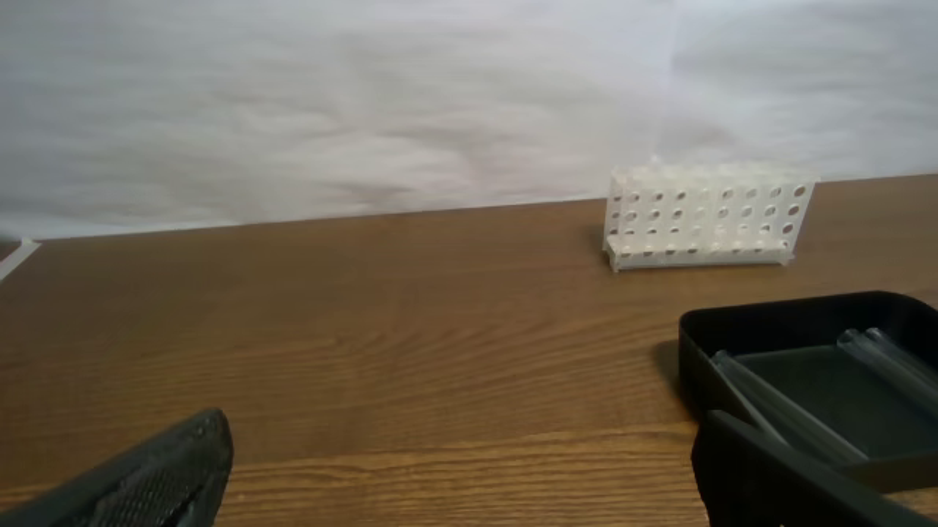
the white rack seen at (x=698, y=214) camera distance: 45.4 cm
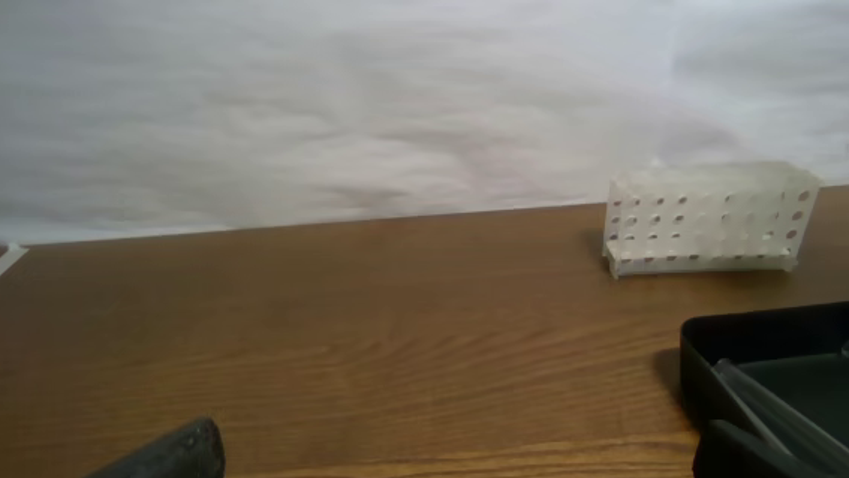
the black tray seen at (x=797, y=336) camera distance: 35.3 cm
